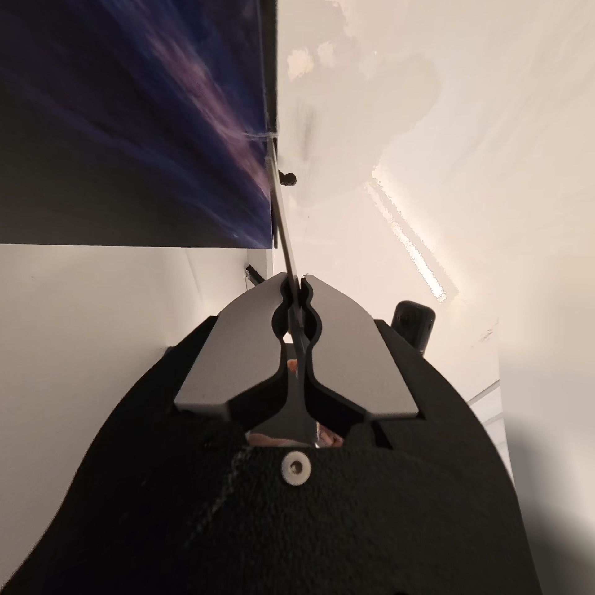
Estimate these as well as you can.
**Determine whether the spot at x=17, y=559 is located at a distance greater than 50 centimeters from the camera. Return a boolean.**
False

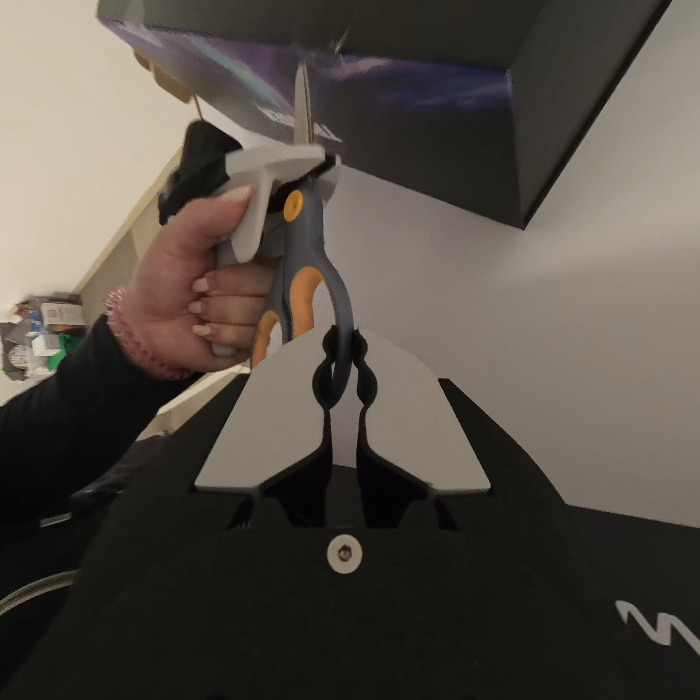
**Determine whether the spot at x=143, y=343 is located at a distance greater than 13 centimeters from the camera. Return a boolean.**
True

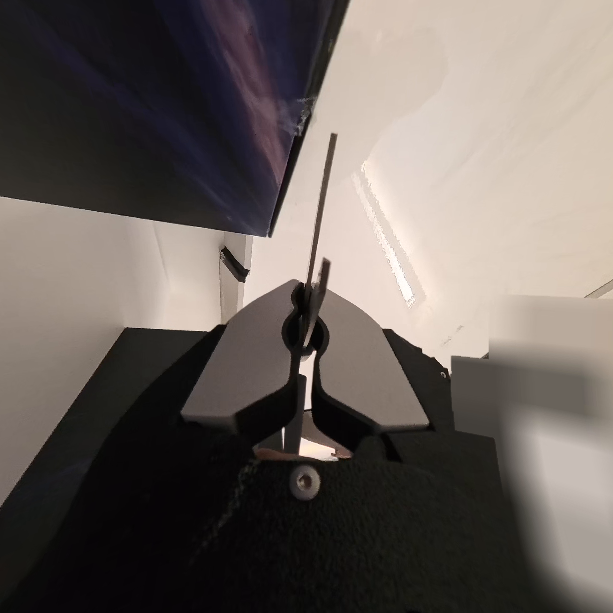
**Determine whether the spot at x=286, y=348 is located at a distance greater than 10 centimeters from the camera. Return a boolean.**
False

